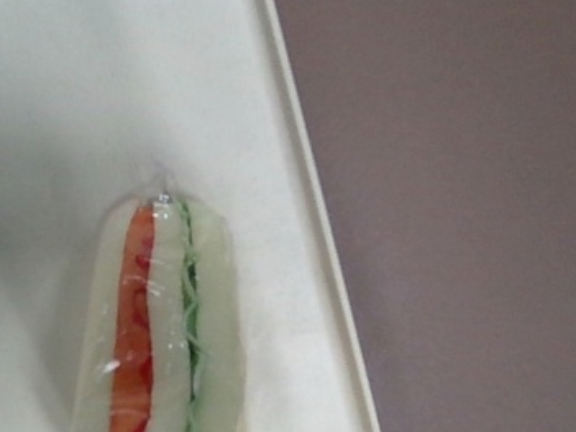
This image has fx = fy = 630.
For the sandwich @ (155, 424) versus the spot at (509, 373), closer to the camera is the sandwich @ (155, 424).
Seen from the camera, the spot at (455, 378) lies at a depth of 0.283 metres.
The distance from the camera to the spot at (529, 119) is 0.288 metres.
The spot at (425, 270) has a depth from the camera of 0.280 metres.
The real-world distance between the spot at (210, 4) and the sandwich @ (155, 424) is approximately 0.167 metres.
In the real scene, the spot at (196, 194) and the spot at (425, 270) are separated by 0.104 metres, point to point.
